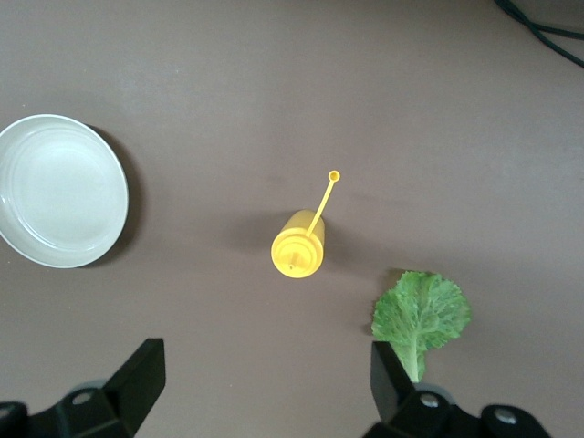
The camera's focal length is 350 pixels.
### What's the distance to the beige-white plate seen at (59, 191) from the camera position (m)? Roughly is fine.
About 0.47 m.

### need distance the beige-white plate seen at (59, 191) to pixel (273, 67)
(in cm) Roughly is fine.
About 33 cm.

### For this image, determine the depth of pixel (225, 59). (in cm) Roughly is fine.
About 43 cm.

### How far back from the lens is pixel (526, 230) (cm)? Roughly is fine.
About 43 cm.

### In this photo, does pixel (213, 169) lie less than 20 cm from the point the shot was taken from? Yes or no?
No.

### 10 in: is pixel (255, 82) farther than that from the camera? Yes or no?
Yes.

